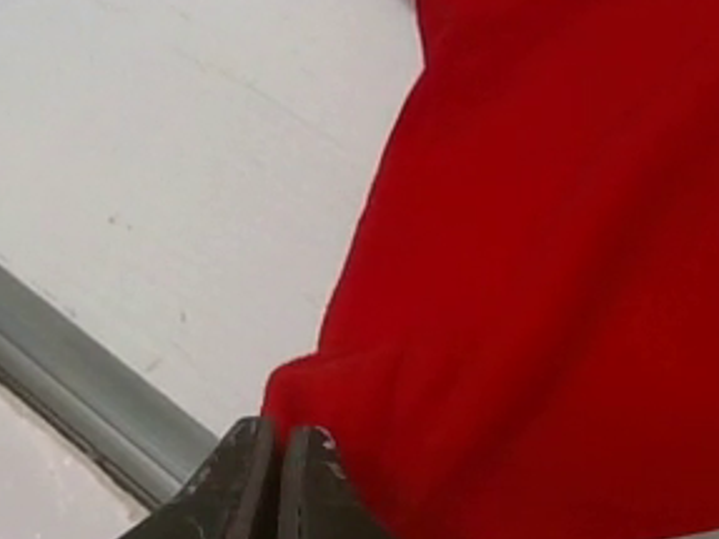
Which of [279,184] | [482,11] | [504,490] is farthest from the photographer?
[279,184]

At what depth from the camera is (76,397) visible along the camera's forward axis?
31.1 centimetres

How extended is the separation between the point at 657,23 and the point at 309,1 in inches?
3.69

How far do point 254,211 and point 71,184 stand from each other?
6.8cm

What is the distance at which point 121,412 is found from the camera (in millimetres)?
303

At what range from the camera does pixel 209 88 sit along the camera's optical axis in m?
0.285

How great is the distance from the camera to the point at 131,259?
299 millimetres

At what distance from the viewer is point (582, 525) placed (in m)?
0.208

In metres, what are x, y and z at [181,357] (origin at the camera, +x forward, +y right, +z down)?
(0.292, -0.053, 0.026)

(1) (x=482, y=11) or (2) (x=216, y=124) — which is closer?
(1) (x=482, y=11)

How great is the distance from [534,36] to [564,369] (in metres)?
0.080

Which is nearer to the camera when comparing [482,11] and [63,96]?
[482,11]

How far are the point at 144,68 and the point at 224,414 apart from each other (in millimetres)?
106

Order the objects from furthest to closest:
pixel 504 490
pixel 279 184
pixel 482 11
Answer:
pixel 279 184, pixel 482 11, pixel 504 490

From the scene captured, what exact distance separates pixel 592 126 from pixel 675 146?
19mm

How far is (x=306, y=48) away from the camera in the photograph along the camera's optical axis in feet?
0.888

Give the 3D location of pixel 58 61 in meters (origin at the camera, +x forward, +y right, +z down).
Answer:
(0.309, -0.094, -0.065)

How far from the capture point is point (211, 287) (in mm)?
286

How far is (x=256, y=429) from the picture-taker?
5.52 inches

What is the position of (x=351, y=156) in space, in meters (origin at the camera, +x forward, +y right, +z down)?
(0.265, -0.002, -0.030)

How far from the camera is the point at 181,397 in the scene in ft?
0.959

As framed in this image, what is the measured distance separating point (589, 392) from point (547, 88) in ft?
0.232
